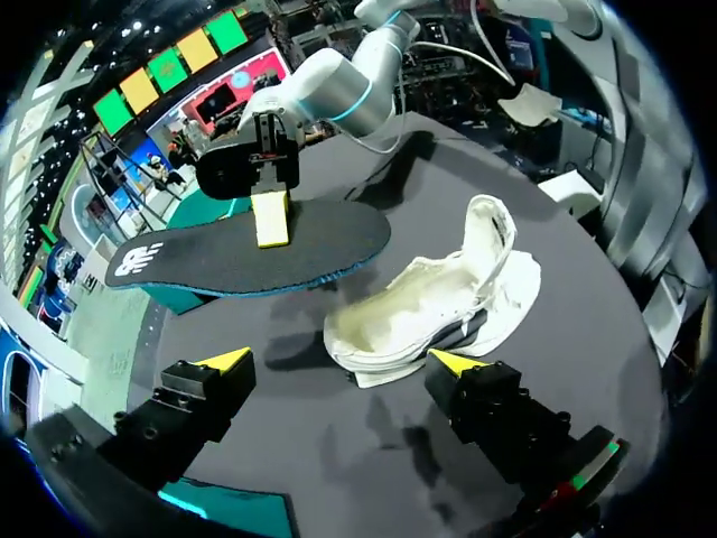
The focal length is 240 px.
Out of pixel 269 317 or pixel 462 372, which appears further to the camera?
pixel 269 317

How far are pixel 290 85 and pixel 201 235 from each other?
0.832 ft

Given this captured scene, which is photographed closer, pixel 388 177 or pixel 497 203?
pixel 497 203

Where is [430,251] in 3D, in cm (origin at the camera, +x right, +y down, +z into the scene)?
(13.1, -2.7, 37.3)

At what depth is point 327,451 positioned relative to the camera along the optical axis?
232 mm

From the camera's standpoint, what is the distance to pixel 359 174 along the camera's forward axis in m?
0.590

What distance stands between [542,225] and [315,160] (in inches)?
27.08

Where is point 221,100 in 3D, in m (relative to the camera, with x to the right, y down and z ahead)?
(-3.263, -4.231, 4.183)

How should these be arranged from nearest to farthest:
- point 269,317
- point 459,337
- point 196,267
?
1. point 196,267
2. point 459,337
3. point 269,317

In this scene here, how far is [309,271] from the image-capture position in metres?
0.142

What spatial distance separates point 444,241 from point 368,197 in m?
0.211

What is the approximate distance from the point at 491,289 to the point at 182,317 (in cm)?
61.8

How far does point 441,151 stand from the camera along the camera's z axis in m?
0.552

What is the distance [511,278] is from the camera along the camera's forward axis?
22.5 cm

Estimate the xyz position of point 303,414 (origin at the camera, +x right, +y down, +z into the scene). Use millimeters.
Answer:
(-64, 196, 272)

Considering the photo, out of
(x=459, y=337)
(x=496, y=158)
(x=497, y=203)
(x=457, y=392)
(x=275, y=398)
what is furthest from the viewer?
(x=496, y=158)

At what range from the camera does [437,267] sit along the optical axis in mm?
231

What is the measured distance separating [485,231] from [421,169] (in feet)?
1.261

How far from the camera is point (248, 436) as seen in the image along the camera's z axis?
26.3 centimetres

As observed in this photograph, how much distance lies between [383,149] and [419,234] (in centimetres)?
38.2

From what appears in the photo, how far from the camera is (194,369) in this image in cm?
6.3

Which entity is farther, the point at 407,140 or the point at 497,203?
the point at 407,140

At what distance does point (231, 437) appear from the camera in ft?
0.868
